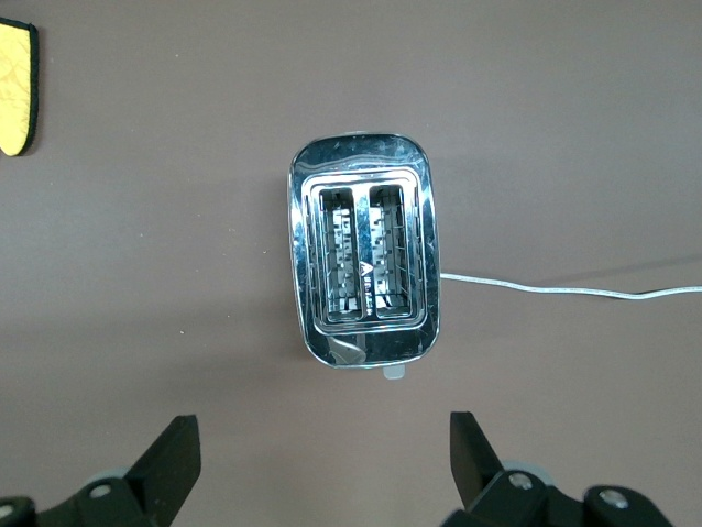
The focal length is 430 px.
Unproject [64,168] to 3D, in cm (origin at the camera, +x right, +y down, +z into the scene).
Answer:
(-41.4, -13.7, 61.2)

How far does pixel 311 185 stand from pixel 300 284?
10.3 centimetres

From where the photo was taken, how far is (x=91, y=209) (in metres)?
0.616

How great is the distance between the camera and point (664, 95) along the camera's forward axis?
0.613 metres

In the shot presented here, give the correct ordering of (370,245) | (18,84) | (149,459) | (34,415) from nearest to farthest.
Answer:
(149,459) → (370,245) → (18,84) → (34,415)

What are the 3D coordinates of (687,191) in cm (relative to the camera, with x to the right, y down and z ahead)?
(49.9, -10.6, 62.3)

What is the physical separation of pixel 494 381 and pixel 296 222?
40.3 cm

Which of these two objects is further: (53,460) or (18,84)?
(53,460)

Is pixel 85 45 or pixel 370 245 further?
pixel 85 45

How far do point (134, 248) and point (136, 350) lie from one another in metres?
0.152

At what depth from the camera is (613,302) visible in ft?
2.078

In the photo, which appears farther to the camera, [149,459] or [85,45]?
[85,45]

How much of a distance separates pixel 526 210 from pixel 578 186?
0.084m

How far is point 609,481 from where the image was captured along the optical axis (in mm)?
653

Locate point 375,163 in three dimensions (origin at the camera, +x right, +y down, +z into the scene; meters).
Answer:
(0.025, -0.102, 0.434)

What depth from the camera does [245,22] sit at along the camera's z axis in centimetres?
60.3

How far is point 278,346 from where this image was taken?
635 mm

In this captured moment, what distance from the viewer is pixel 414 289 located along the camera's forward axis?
0.456m

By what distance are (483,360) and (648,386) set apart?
260 mm

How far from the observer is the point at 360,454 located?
2.126ft

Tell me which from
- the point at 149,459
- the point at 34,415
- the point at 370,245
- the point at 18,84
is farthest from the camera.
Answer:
the point at 34,415

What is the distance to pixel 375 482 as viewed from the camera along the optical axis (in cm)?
65.1

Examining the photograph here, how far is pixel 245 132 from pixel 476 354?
0.472m
